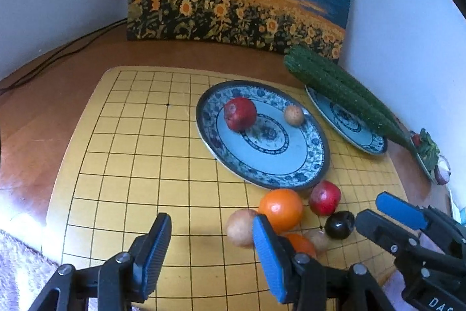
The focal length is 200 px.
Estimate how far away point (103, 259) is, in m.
0.115
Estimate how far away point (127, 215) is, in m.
0.137
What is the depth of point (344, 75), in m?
0.256
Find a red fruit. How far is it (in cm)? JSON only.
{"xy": [240, 109], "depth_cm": 17.8}
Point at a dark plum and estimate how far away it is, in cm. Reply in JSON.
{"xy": [339, 224], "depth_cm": 13.8}
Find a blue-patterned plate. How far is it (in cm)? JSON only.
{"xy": [315, 169], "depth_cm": 18.4}
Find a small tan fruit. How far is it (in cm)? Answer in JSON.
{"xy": [294, 115], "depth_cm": 20.8}
